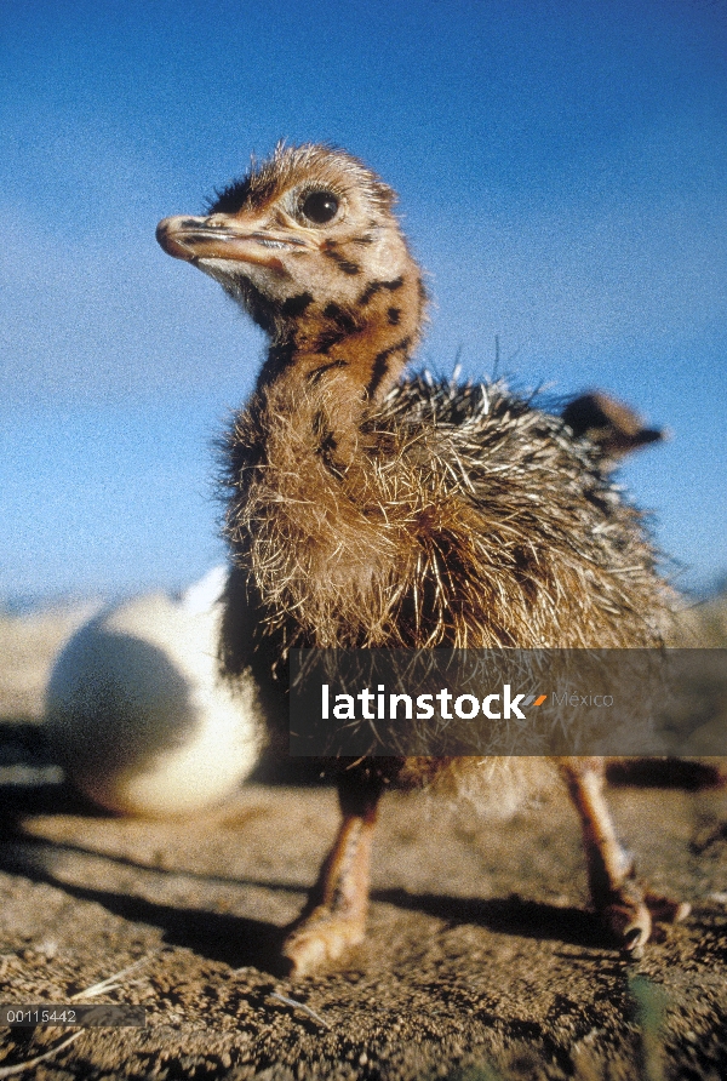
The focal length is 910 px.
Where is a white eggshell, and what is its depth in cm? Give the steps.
Pixel: (153, 707)
Opposite edges: (150, 595), (155, 816)
Apparent size = sqrt((155 - 150)**2 + (816 - 595)**2) = 221 px
Real size ~ 12.5 cm
Depth = focal length * real size / apparent size = 910 * 12.5 / 221 = 51.5 cm
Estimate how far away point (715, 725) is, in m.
0.53
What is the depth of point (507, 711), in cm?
43.7
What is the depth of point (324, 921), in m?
0.48
